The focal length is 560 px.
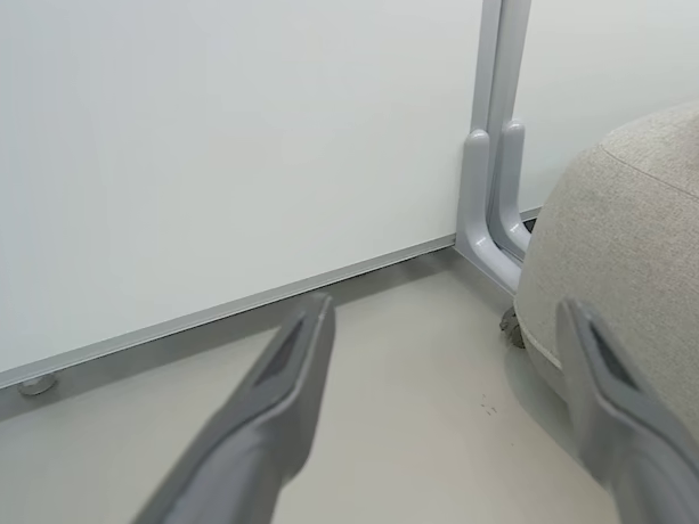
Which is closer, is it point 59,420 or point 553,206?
point 553,206

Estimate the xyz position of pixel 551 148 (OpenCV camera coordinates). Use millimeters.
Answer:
(332, -188, 886)

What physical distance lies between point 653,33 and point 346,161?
1.833 feet

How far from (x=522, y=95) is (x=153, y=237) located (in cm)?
54.3

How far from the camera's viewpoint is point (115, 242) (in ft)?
2.13

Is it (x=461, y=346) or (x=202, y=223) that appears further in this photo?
(x=461, y=346)

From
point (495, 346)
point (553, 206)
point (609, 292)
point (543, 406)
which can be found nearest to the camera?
point (609, 292)

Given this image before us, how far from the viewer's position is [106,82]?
0.57 metres

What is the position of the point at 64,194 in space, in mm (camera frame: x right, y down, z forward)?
(-283, -67, 603)

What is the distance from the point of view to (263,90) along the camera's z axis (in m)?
0.64

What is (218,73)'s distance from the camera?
0.61 metres

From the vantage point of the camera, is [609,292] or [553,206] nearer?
[609,292]

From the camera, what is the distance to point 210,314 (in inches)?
29.38

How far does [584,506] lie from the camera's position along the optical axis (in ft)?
1.82

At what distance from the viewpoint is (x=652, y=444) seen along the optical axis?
0.236 feet

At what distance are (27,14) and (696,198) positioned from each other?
58.8 cm

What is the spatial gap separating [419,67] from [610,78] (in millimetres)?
367

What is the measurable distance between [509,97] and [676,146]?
1.171ft

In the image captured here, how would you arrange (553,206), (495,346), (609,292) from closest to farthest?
(609,292) < (553,206) < (495,346)

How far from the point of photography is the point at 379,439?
652 millimetres

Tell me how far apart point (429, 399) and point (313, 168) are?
0.33 meters

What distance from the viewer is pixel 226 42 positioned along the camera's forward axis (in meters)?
0.60

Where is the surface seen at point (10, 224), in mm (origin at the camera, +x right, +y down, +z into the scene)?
(-333, -35, 595)
